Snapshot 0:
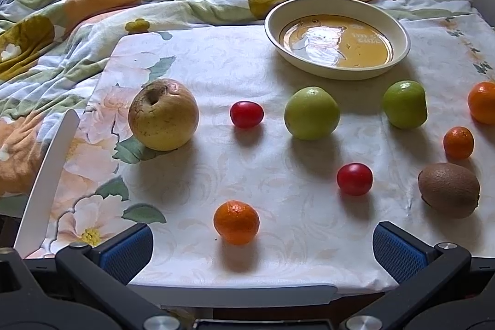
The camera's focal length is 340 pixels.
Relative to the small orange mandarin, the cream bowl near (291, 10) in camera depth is farther.
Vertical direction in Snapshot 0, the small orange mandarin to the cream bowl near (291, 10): up.
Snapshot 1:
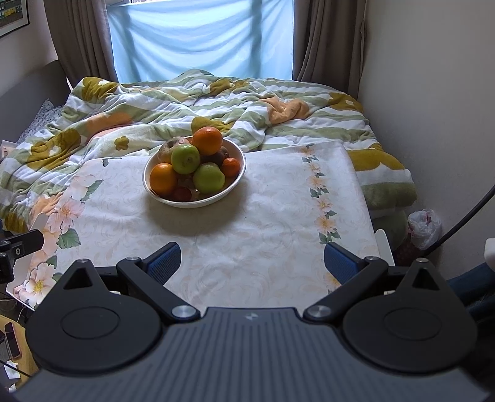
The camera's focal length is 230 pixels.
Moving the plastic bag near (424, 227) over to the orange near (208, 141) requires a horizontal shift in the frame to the left.
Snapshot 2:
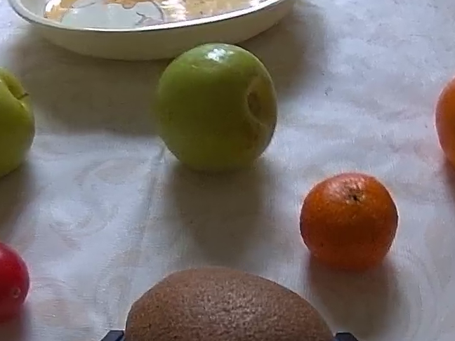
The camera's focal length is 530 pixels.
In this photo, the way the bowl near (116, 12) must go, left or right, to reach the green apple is right.
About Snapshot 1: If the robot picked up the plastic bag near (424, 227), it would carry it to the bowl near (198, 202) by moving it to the left in the frame.
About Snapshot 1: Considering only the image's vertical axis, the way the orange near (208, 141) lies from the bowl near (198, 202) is up.
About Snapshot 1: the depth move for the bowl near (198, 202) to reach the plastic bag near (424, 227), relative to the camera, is farther
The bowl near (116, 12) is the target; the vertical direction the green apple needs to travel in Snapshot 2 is up.
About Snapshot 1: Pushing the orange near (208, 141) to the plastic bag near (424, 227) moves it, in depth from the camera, farther
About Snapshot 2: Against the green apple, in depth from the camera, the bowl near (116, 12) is farther.
